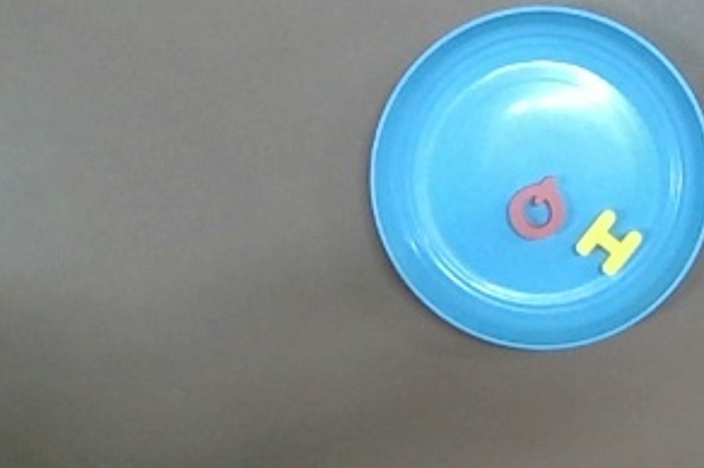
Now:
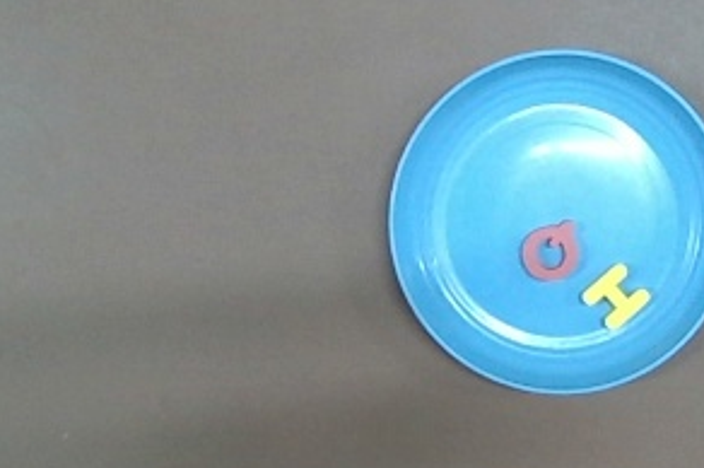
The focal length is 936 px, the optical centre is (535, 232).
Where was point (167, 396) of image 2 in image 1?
[192, 412]
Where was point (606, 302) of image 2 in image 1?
[600, 250]
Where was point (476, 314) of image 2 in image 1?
[473, 282]
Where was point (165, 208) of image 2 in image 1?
[154, 232]
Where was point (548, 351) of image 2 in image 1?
[550, 307]
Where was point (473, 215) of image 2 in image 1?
[455, 187]
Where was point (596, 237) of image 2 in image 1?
[579, 188]
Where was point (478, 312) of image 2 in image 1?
[475, 280]
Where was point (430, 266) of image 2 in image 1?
[420, 242]
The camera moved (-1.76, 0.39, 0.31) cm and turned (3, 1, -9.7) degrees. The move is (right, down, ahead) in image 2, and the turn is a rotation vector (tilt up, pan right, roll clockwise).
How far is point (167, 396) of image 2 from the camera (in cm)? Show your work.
Match in image 1: (192, 412)
Lens distortion: small
Without the rotation = (192, 412) rotated by (-3, -1, 9.7) degrees = (140, 401)
Parallax in x = 140 − 167 = -27 px
Pixels from centre = 140 − 535 = -395 px
Depth = (focal length × move right − pixels from centre × move ahead) ÷ parallax = (936 × (-1.76) − (-395) × 0.31) ÷ (-27) = (-1647.36 − (-122.45)) ÷ (-27) = -1524.91 ÷ (-27) = 56.5 cm
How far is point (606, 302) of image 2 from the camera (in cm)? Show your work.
Match in image 1: (600, 250)
Lens distortion: small
Without the rotation = (600, 250) rotated by (-3, -1, 9.7) degrees = (576, 308)
Parallax in x = 576 − 606 = -30 px
Pixels from centre = 576 − 535 = 41 px
Depth = (focal length × move right − pixels from centre × move ahead) ÷ parallax = (936 × (-1.76) − 41 × 0.31) ÷ (-30) = (-1647.36 − 12.71) ÷ (-30) = -1660.07 ÷ (-30) = 55.3 cm
